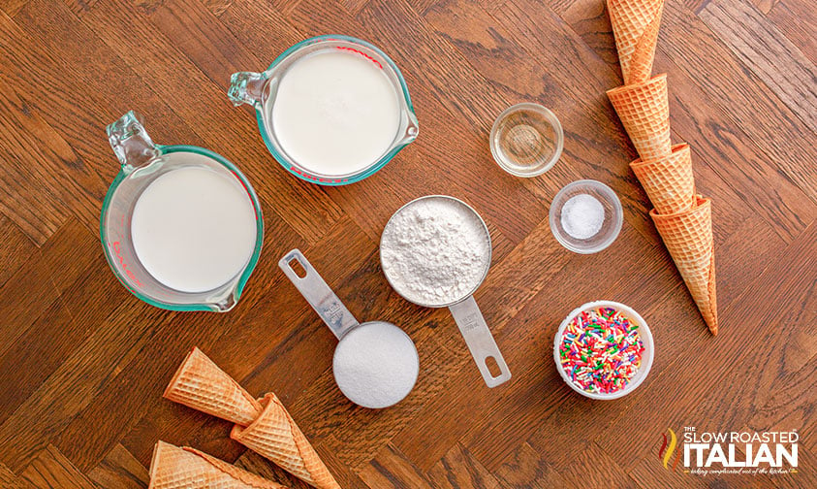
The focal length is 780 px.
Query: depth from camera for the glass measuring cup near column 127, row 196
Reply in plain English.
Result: It's 56.0 cm away.
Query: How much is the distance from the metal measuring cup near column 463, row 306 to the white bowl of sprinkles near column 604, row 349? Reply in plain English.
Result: Straight line: 11.7 cm.
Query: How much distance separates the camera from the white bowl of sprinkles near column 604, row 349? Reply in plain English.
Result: It's about 62.4 cm away.
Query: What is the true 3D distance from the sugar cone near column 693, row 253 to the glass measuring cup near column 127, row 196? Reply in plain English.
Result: It comes to 43.7 cm.
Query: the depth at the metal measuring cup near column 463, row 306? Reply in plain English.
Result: 63.3 cm or so.
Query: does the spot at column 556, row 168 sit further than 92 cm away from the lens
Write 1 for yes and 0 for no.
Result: 0
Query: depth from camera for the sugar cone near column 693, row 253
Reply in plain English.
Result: I'd estimate 62.4 cm.
